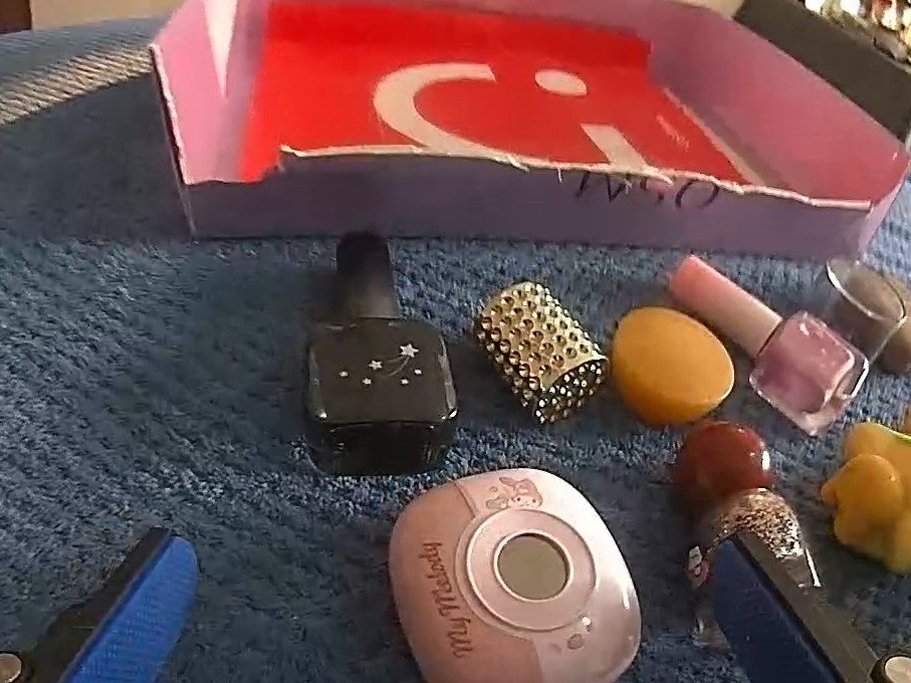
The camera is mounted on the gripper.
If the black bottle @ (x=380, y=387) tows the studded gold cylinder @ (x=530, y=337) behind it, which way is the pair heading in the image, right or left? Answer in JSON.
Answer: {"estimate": "left"}
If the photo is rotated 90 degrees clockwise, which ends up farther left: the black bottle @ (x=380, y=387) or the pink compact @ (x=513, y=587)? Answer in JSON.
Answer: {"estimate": "the pink compact"}
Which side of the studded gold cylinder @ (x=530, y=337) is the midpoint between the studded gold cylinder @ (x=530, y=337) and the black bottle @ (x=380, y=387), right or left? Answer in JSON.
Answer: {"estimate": "left"}
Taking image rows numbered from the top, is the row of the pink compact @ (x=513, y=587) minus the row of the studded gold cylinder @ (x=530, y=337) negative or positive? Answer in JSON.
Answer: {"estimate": "positive"}
